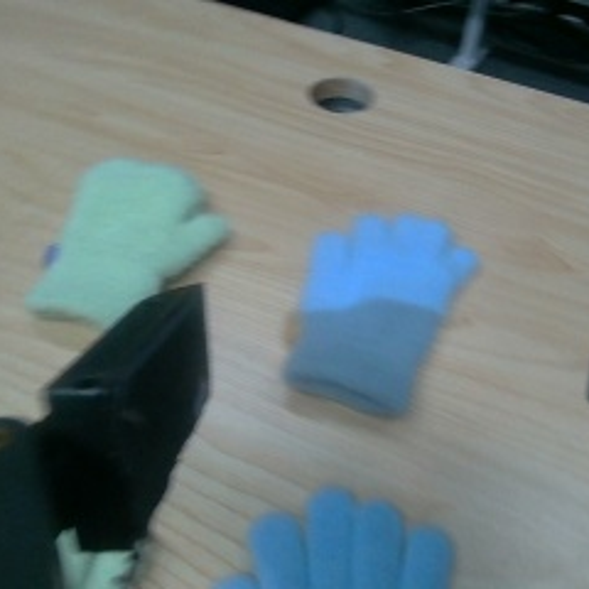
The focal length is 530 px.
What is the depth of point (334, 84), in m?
0.410
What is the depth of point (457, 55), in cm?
163.0
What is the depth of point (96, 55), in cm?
41.3
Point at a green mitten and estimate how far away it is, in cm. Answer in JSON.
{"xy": [123, 241], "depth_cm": 26.9}
